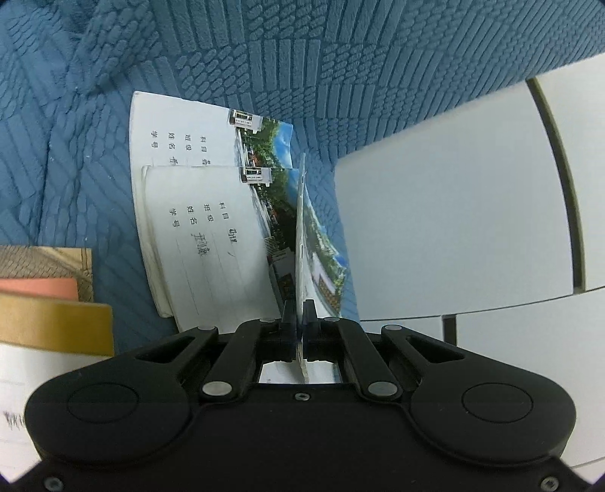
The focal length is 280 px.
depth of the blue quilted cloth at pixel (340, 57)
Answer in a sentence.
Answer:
That's 22.2 centimeters.
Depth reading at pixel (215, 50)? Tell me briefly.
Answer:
Maybe 18.2 centimeters.
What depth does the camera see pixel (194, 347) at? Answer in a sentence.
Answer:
It's 7.9 centimeters away.
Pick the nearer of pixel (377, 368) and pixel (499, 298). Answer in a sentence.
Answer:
Pixel (377, 368) is closer.
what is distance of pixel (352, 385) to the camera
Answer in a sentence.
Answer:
The depth is 6.3 centimeters.
